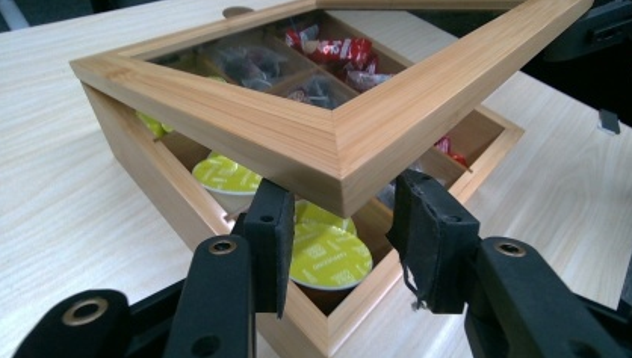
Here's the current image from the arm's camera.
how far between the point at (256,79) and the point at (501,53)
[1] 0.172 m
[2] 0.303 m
1
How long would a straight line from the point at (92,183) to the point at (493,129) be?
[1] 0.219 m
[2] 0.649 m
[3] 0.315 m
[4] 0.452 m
3
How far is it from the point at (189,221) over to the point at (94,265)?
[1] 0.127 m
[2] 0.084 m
2
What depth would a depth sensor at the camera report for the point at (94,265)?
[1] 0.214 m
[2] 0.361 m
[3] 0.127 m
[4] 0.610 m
1
